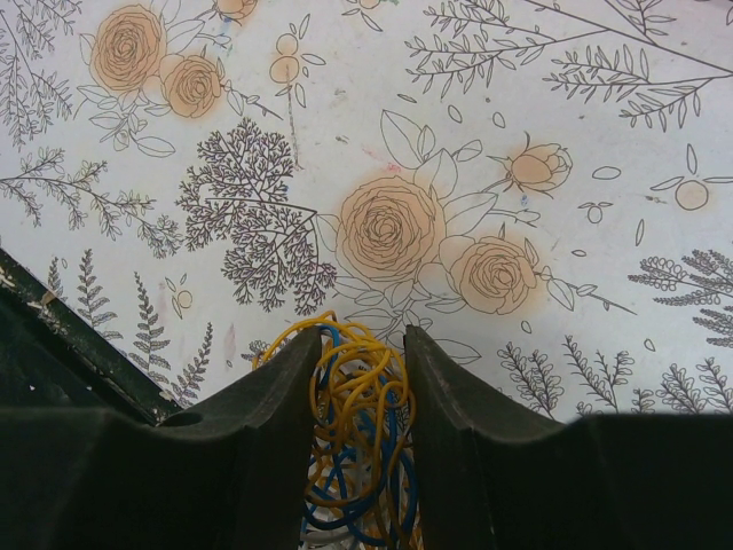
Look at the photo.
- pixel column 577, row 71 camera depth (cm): 14.9
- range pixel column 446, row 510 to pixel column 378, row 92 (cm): 14.4
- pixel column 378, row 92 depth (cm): 16.8
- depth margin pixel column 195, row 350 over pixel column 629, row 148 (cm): 4.1
